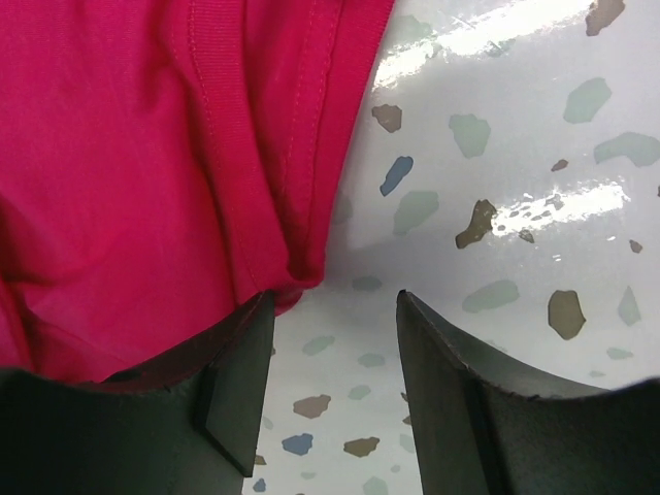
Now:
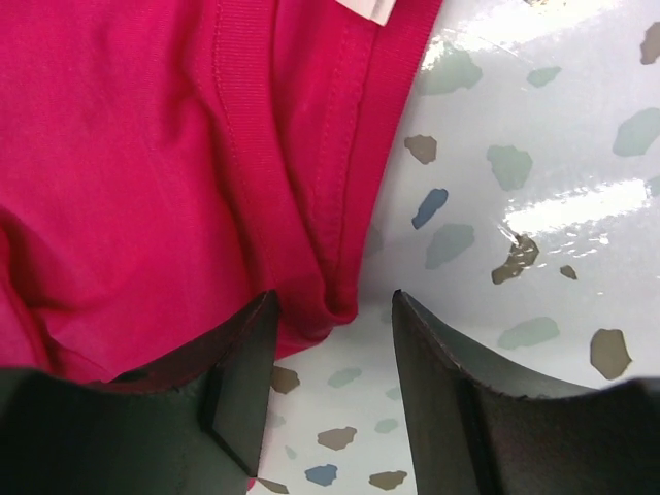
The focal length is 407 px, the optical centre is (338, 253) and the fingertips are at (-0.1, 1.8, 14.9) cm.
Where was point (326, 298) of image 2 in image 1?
[299, 263]
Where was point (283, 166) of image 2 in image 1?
[254, 135]
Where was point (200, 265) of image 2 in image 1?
[177, 235]
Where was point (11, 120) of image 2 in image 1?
out of view
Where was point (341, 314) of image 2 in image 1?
[310, 278]
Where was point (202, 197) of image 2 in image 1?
[178, 164]
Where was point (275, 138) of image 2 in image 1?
[248, 108]
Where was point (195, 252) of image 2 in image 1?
[172, 222]
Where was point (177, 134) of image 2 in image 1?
[154, 102]
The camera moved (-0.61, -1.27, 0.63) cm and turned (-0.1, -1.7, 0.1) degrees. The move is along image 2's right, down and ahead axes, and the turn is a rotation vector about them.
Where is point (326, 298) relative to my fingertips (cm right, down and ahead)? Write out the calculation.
Same point in image 1: (299, 263)
Lens distortion: small
With the camera's turn undone = (299, 263) rotated by (0.1, 1.7, -0.1) degrees = (311, 262)
Parallax in y = 262 - 298 = -36 px
Pixels from centre = 262 - 253 = 9 px
Depth = (focal length * move down - pixels from centre * move ahead) / parallax = (407 * (-1.27) - 9 * 0.63) / (-36) = (-516.89 - 5.67) / (-36) = -522.56 / (-36) = 14.5 cm
Right of the camera = (x - centre x) * depth / focal length = (326 - 338) * 14.5 / 407 = -0.4 cm
Down from the camera = (y - centre y) * depth / focal length = (298 - 253) * 14.5 / 407 = 1.6 cm
Offset = (right, down, depth) - fingertips = (-0.4, 1.6, 14.5) - (-0.1, 1.8, 14.9) = (-0.3, -0.2, -0.4) cm
Is that point where the fingertips would close? yes
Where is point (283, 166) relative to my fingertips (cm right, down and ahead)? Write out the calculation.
Same point in image 1: (254, 135)
Lens distortion: small
With the camera's turn undone = (254, 135) rotated by (0.1, 1.7, -0.1) degrees = (266, 135)
Parallax in y = 135 - 166 = -31 px
Pixels from centre = 135 - 253 = -118 px
Depth = (focal length * move down - pixels from centre * move ahead) / parallax = (407 * (-1.27) - (-118) * 0.63) / (-31) = (-516.89 - (-74.34)) / (-31) = -442.55 / (-31) = 14.3 cm
Right of the camera = (x - centre x) * depth / focal length = (283 - 338) * 14.3 / 407 = -1.9 cm
Down from the camera = (y - centre y) * depth / focal length = (166 - 253) * 14.3 / 407 = -3.1 cm
Offset = (right, down, depth) - fingertips = (-1.9, -3.1, 14.3) - (-0.1, 1.8, 14.9) = (-1.8, -4.9, -0.6) cm
Is that point where the fingertips would close? no
